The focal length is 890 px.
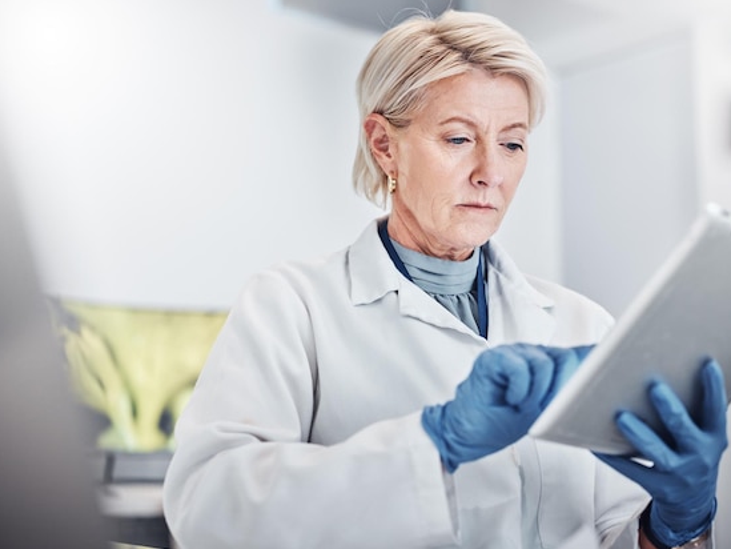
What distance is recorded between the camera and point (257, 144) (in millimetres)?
1338

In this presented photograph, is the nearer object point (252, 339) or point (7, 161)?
point (252, 339)

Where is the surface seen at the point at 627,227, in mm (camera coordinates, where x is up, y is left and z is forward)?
(78, -434, 1463)

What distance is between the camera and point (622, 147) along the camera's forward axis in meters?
1.48

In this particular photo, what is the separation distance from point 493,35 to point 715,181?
1.94 feet

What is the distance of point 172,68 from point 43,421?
2.74 feet

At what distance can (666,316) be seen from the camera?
0.81m

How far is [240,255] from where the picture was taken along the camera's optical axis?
4.36 feet

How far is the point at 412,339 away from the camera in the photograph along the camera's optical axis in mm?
1094

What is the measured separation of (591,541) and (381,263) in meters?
0.44

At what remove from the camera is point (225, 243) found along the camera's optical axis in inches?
51.9

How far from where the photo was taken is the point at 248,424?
38.2 inches

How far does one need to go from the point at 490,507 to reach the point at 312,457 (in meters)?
0.24

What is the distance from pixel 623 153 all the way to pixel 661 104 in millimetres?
109

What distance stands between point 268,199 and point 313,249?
0.10 meters

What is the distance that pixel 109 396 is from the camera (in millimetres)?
1193

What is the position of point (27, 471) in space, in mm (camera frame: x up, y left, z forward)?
(-120, 206, 544)

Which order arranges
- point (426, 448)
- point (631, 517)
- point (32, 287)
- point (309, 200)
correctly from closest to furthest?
point (32, 287)
point (426, 448)
point (631, 517)
point (309, 200)

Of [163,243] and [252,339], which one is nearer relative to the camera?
[252,339]

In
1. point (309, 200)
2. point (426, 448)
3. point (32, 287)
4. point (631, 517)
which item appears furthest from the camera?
point (309, 200)

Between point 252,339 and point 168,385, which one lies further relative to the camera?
point 168,385

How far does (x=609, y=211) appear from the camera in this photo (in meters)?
1.47

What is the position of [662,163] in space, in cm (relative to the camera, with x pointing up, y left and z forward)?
(19, -50, 148)
